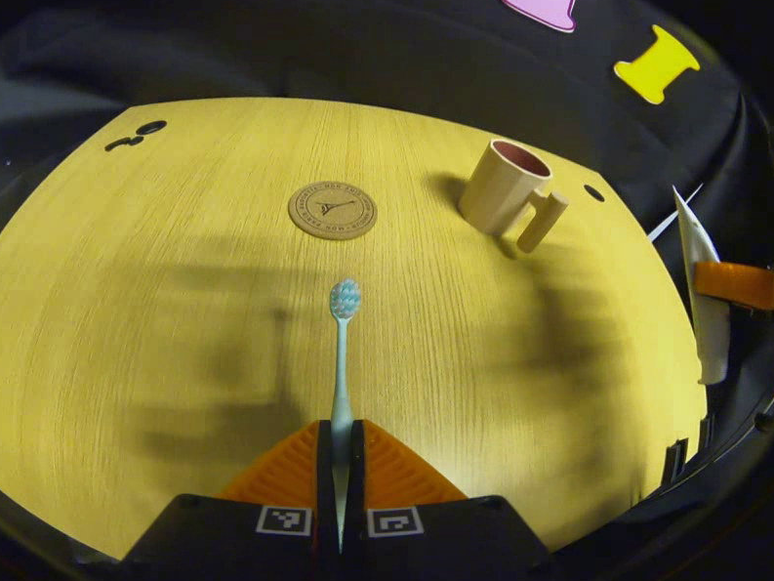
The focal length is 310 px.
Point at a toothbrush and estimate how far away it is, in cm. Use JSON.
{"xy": [341, 351], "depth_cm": 15.1}
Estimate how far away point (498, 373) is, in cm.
22.3
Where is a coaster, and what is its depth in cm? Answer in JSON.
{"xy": [333, 211], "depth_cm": 30.1}
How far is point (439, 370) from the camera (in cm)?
22.1
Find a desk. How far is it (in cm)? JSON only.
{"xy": [110, 322], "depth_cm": 19.5}
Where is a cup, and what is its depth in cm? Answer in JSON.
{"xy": [502, 188], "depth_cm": 27.7}
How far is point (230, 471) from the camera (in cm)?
15.6
